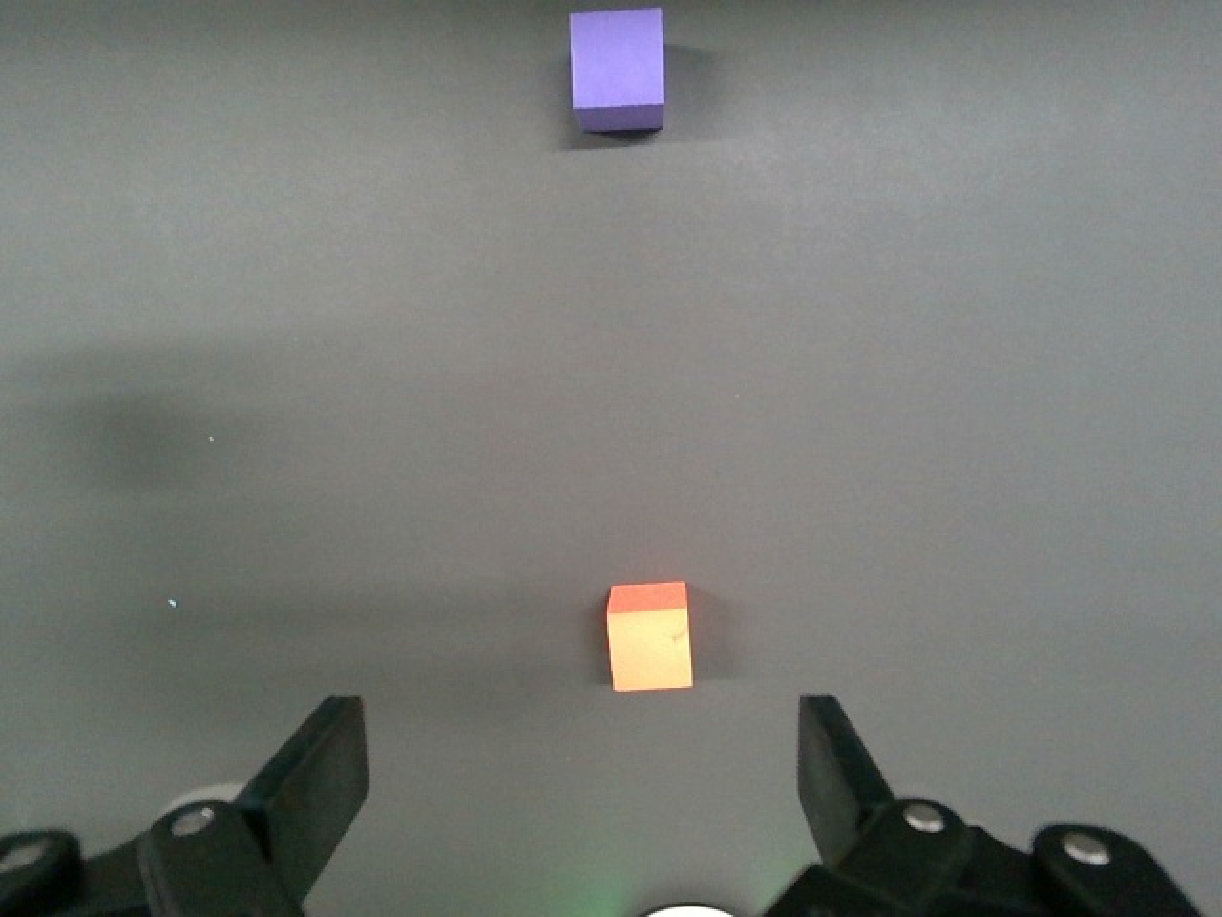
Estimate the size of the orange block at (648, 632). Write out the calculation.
Actual size: about 7.9 cm
Opposite edges: (645, 585), (652, 688)
Size in the image = sqrt((652 - 645)^2 + (688 - 585)^2) = 103 px
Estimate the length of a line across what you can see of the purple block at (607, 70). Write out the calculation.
Actual size: about 6.0 cm
Opposite edges: (573, 72), (663, 68)
Size in the image = sqrt((663 - 573)^2 + (72 - 68)^2) = 90 px
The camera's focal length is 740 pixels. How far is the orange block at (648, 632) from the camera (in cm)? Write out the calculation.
Depth = focal length * actual size / size in the image = 740 * 7.9 / 103 = 56.8 cm
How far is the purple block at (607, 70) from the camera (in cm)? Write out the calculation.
Depth = focal length * actual size / size in the image = 740 * 6.0 / 90 = 49.3 cm
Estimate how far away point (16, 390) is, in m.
0.614
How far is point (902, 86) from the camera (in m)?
0.535
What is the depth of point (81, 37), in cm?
56.2
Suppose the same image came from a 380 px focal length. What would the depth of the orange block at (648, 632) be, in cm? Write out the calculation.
Depth = focal length * actual size / size in the image = 380 * 7.9 / 103 = 29.1 cm
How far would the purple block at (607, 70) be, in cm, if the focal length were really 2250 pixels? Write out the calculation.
Depth = focal length * actual size / size in the image = 2250 * 6.0 / 90 = 150.0 cm
